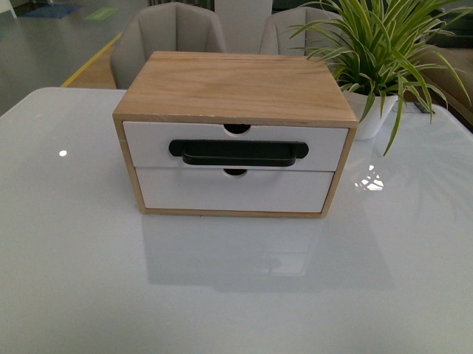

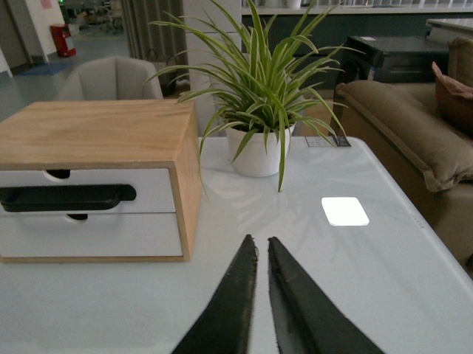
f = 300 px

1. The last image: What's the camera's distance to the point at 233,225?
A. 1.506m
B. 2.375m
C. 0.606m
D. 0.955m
C. 0.606m
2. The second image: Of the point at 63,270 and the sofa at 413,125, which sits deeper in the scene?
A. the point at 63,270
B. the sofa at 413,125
B. the sofa at 413,125
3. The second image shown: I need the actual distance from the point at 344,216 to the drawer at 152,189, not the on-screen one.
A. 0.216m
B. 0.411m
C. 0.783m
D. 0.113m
B. 0.411m
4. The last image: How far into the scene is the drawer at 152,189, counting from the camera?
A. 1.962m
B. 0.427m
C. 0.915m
B. 0.427m
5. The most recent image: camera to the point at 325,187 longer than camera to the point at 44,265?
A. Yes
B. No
A. Yes
